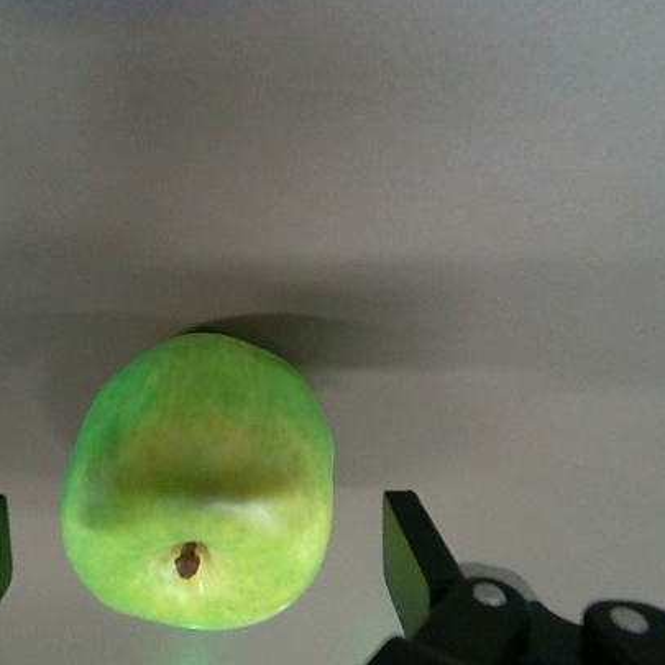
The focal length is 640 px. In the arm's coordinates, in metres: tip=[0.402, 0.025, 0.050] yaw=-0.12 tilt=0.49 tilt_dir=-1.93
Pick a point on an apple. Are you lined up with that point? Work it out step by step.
Apple: at (197, 483)
Going straight down, the gripper lands at: (196, 504)
Error right in the picture: about 0.001 m
Error up in the picture: about 0.014 m
Picture right, in the arm's axes = (cos(yaw), sin(yaw)) = (cos(-0.12), sin(-0.12)) = (0.993, -0.120)
Picture up, in the arm's axes = (-sin(yaw), cos(yaw)) = (0.120, 0.993)
Move = error right * picture right + error up * picture up = 0.001 * (0.993, -0.120) + 0.014 * (0.120, 0.993) = (0.003, 0.014) m
Goal = tip + move = (0.402, 0.025) + (0.003, 0.014) = (0.405, 0.039) m
Length of the move = sqrt(0.003^2 + 0.014^2) = 0.014 m
Lined up (within 0.02 m)? 0.014 < 0.02, so yes
